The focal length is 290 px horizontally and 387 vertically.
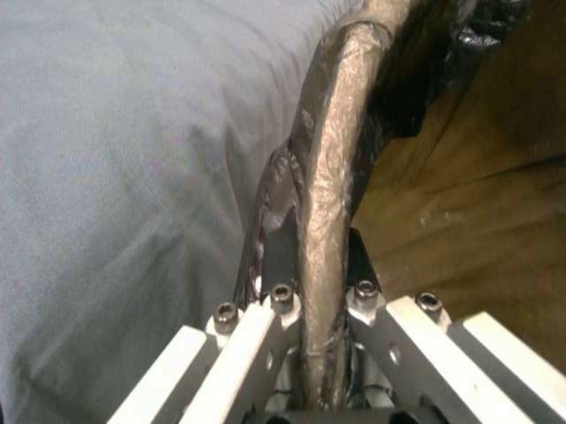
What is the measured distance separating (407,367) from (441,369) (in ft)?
0.04

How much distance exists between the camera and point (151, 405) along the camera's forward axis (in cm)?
7.0

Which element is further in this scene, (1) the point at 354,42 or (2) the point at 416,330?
(1) the point at 354,42

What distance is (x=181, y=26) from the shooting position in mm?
219

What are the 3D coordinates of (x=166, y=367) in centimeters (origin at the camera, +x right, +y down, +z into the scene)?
(-3.1, 3.1, 7.9)

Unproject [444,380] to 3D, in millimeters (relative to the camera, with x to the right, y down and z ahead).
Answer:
(38, 29, 67)

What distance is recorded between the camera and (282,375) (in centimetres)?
10.0

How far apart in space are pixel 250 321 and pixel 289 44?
0.657 feet

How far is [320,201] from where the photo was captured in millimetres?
102

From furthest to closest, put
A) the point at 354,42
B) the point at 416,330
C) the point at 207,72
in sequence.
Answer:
the point at 207,72
the point at 354,42
the point at 416,330

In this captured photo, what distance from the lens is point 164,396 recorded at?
0.07 metres

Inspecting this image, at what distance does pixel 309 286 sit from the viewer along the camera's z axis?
0.10 meters

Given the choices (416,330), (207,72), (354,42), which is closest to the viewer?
(416,330)

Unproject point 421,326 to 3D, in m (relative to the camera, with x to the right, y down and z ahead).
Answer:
(0.038, 0.023, 0.079)

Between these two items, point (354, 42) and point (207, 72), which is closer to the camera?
point (354, 42)

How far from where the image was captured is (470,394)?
6.4 cm

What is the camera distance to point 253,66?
20.8 centimetres

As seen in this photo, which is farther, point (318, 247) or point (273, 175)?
point (273, 175)

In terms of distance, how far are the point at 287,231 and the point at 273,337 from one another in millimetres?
43

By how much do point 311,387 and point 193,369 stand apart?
3.8 cm

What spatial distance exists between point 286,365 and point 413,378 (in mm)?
41

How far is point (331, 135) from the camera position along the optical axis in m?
0.10

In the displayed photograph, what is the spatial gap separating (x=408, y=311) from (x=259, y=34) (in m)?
0.21
